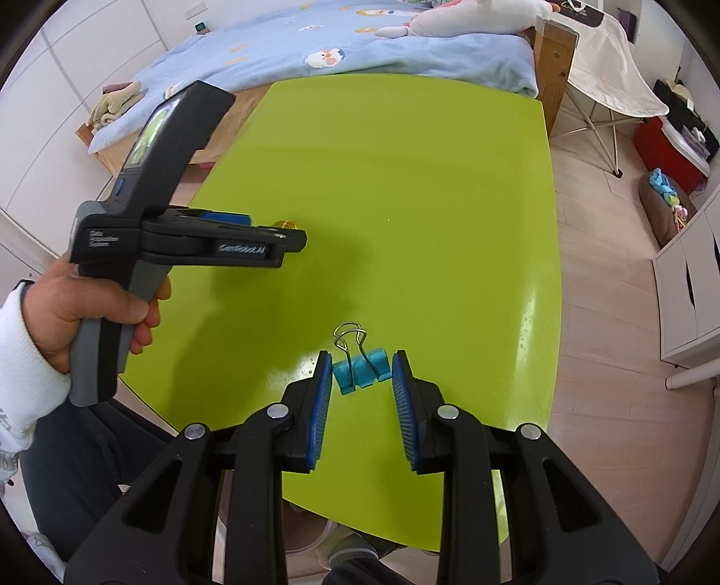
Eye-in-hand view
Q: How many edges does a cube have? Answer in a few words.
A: Twelve edges.
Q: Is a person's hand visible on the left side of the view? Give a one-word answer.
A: Yes
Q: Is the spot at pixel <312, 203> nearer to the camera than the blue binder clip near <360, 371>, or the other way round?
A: the blue binder clip near <360, 371>
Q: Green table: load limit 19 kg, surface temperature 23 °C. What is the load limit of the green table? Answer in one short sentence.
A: The green table's load limit is 19 kg.
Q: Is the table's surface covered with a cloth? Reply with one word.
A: No
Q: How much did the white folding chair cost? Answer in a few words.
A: Can't tell from the photo.
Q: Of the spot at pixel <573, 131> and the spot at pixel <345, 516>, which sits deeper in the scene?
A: the spot at pixel <573, 131>
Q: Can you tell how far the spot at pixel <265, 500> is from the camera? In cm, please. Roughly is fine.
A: 5 cm
